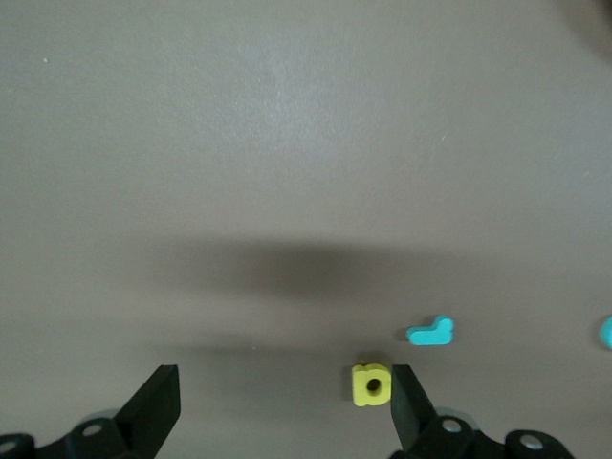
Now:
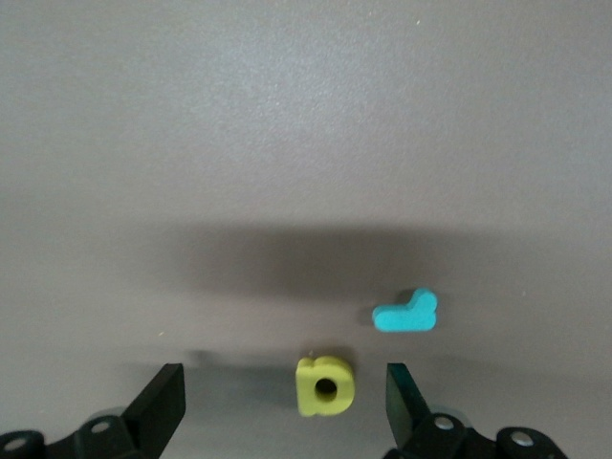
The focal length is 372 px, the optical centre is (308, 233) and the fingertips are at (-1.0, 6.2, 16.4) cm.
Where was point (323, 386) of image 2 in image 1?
[371, 384]
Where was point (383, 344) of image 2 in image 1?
[413, 354]
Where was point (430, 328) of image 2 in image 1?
[448, 342]
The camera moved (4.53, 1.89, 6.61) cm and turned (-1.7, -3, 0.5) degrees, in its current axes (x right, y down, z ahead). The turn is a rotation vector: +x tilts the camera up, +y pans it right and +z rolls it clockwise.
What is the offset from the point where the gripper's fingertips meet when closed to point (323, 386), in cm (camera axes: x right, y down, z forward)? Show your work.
In image 1: (371, 384)
Lens distortion: small
With the camera's turn undone = (371, 384) rotated by (1.7, 3, -0.5) degrees = (392, 372)
Shift in x = 392 - 323 = 69 px
Pixels from centre = 392 - 308 = 84 px
Depth = (focal length * move right - pixels from centre * move ahead) / shift = (372 * 4.53 - 84 * 6.61) / 69 = (1685.16 - 555.24) / 69 = 1129.92 / 69 = 16.4 cm
Right of the camera = (x - centre x) * depth / focal length = (323 - 308) * 16.4 / 372 = 0.7 cm
Down from the camera = (y - centre y) * depth / focal length = (386 - 233) * 16.4 / 372 = 6.7 cm
Offset = (right, down, depth) - fingertips = (0.7, 6.7, 16.4) - (-1.0, 6.2, 16.4) = (1.7, 0.5, 0.0) cm
Between the fingers? yes
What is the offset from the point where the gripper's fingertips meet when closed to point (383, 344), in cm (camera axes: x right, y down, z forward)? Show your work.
In image 1: (413, 354)
Lens distortion: small
With the camera's turn undone = (413, 354) rotated by (1.7, 3, -0.5) degrees = (434, 343)
Shift in x = 434 - 383 = 51 px
Pixels from centre = 434 - 308 = 126 px
Depth = (focal length * move right - pixels from centre * move ahead) / shift = (372 * 4.53 - 126 * 6.61) / 51 = (1685.16 - 832.86) / 51 = 852.3 / 51 = 16.7 cm
Right of the camera = (x - centre x) * depth / focal length = (383 - 308) * 16.7 / 372 = 3.4 cm
Down from the camera = (y - centre y) * depth / focal length = (344 - 233) * 16.7 / 372 = 5.0 cm
Offset = (right, down, depth) - fingertips = (3.4, 5.0, 16.7) - (-1.0, 6.2, 16.4) = (4.4, -1.2, 0.3) cm
Between the fingers? maybe
